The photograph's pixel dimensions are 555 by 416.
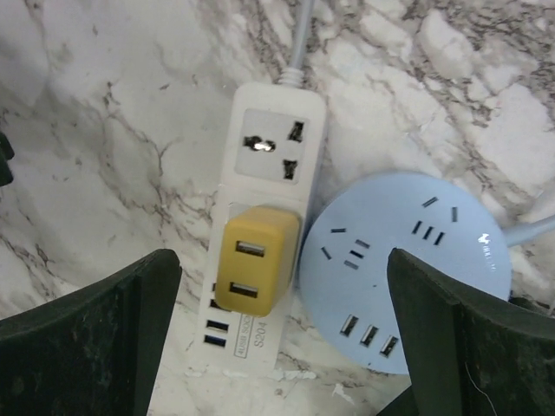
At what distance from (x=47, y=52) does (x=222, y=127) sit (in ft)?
0.400

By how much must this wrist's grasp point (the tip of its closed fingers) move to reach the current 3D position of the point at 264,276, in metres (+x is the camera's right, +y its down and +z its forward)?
(-0.007, 0.008, 0.004)

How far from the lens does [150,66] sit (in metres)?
0.230

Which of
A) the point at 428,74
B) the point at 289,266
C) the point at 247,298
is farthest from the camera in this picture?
the point at 428,74

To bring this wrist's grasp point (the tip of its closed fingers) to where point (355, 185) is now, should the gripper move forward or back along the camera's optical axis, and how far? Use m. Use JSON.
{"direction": "forward", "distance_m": 0.042}

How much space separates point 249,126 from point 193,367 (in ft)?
0.536

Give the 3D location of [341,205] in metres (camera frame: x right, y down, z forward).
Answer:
(0.033, -0.001, 0.193)

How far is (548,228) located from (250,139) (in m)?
0.162

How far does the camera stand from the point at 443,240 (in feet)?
0.612

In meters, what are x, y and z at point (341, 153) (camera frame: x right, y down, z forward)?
(0.037, -0.032, 0.218)

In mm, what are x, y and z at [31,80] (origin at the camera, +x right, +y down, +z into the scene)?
(-156, -81, 244)

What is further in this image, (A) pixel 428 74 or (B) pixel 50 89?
(B) pixel 50 89

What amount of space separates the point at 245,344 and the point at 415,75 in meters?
0.177

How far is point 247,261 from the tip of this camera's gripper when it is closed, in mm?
14

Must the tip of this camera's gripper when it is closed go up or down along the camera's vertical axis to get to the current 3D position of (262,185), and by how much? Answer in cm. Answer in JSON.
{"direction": "up", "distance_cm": 3.1}

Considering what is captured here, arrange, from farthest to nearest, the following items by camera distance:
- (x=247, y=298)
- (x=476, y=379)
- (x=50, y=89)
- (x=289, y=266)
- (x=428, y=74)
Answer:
(x=50, y=89), (x=428, y=74), (x=289, y=266), (x=247, y=298), (x=476, y=379)

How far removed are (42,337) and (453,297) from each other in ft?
0.294

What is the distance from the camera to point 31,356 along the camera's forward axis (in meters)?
0.069

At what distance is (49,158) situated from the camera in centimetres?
24.8

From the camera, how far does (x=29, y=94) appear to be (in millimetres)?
245

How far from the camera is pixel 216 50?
0.730 ft

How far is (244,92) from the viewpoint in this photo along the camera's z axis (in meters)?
0.192

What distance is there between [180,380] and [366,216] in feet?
0.554

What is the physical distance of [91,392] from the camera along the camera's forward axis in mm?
88

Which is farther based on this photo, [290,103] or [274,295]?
[290,103]

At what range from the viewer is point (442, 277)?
10.6 cm

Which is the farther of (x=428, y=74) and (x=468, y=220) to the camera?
(x=428, y=74)
